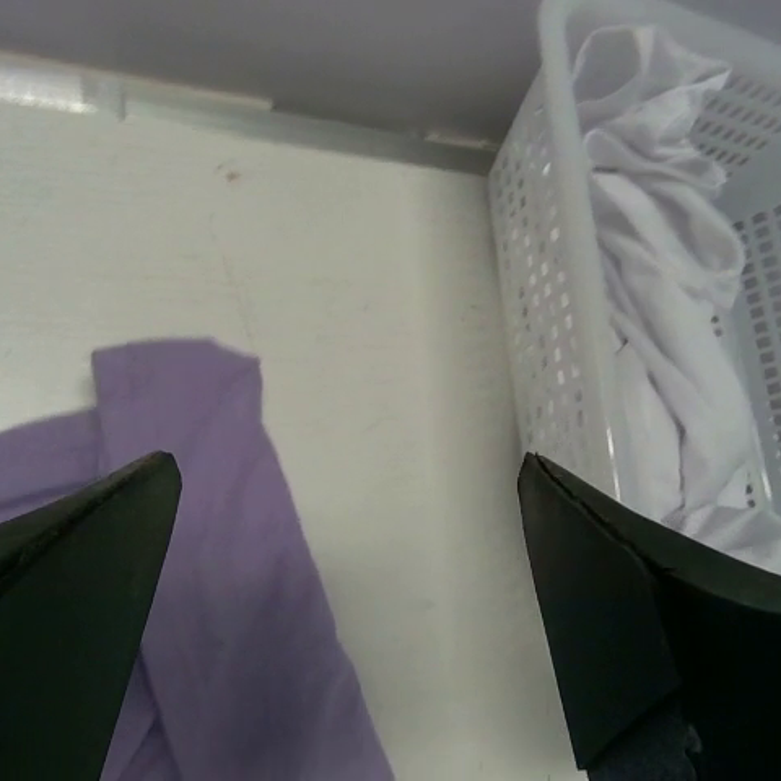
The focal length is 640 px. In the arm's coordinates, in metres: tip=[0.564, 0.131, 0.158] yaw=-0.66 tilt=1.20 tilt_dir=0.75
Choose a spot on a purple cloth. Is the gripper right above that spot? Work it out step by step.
Purple cloth: pixel (246, 687)
Spot straight below the gripper: (235, 522)
Error right in the image ≈ 0.009 m
Error up in the image ≈ -0.066 m
Image right, in the arm's axes = (cos(yaw), sin(yaw)) = (cos(-0.66), sin(-0.66)) = (0.790, -0.613)
Image up, in the arm's axes = (-sin(yaw), cos(yaw)) = (0.613, 0.790)
Move = error right × image right + error up × image up = 0.009 × (0.790, -0.613) + (-0.066) × (0.613, 0.790) = (-0.033, -0.058) m
Goal = tip + move = (0.564, 0.131) + (-0.033, -0.058) = (0.531, 0.073) m
Distance to move = √((-0.033)² + (-0.058)²) = 0.067 m
Lined up (within 0.02 m)? 0.067 ≥ 0.02, so no
